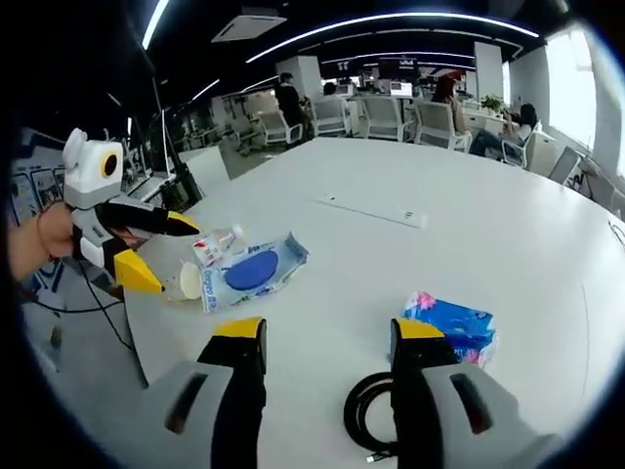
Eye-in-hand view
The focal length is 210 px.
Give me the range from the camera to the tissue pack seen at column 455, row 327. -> 20.6 centimetres.
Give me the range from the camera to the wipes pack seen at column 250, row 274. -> 35.2 centimetres.
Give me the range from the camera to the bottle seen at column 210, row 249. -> 38.1 centimetres.
